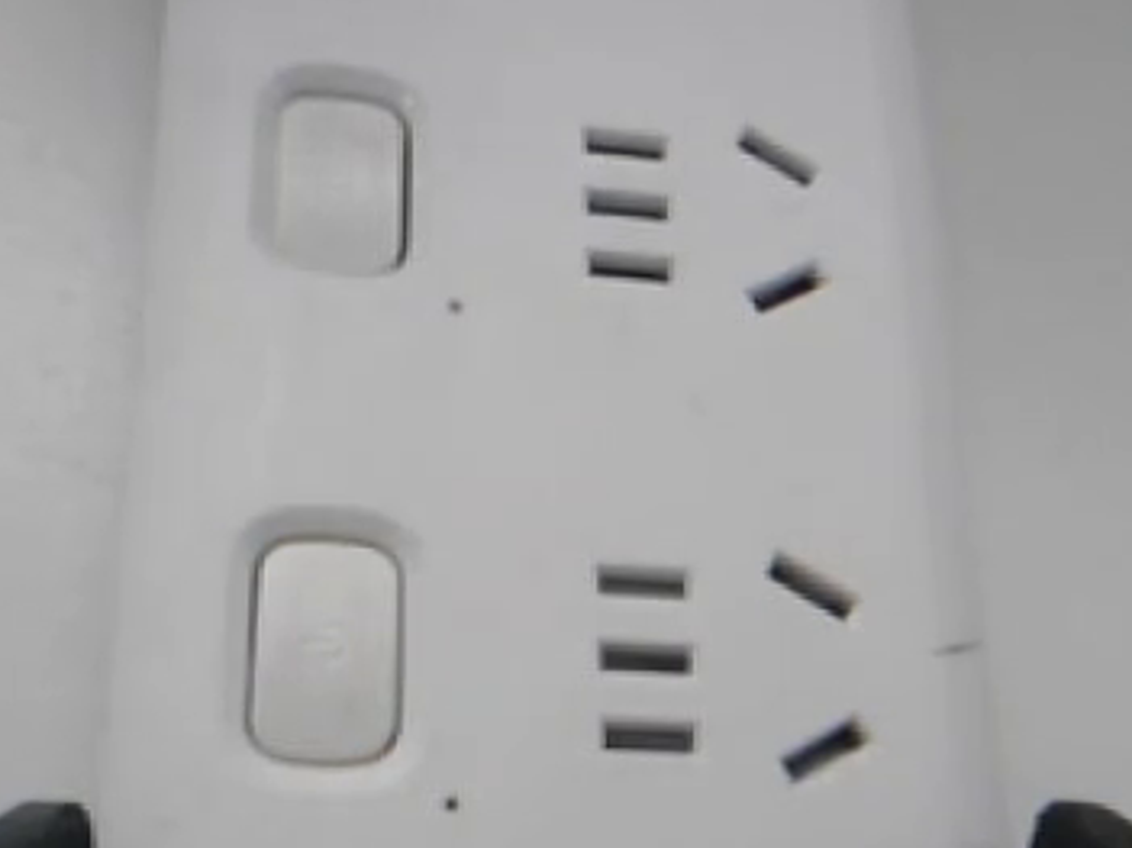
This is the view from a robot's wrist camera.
**After mirroring the image left-to-right, would the white power strip sit to the left or right of the switch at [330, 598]?**
left

**Using column numbers that increase to the right, is the column of the switch the bigger number compared with the white power strip?**
no

